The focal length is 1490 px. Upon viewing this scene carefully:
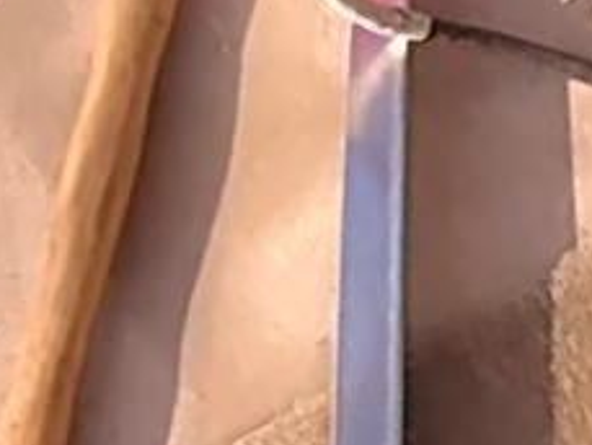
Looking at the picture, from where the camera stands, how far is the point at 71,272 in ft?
2.258

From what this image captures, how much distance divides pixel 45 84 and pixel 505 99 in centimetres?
23.5

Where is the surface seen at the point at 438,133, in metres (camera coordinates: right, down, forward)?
(0.068, -0.043, 0.712)

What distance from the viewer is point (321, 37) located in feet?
2.477

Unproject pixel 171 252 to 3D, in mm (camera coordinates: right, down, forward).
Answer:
(-58, 14, 716)

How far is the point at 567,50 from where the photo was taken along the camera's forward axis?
29.09 inches

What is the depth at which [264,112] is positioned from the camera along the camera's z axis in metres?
0.741

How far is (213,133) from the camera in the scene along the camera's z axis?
743 mm

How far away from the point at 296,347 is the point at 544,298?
11.7 centimetres

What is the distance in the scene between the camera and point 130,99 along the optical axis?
731mm

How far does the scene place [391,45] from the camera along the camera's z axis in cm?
70.8

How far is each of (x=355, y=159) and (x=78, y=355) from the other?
159mm

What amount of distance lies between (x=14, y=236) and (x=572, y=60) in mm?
281

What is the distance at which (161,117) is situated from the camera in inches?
29.02

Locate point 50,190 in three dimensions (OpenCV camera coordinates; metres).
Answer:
(-0.116, -0.015, 0.723)

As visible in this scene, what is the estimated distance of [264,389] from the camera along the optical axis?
0.679m

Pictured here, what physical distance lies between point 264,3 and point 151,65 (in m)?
0.071
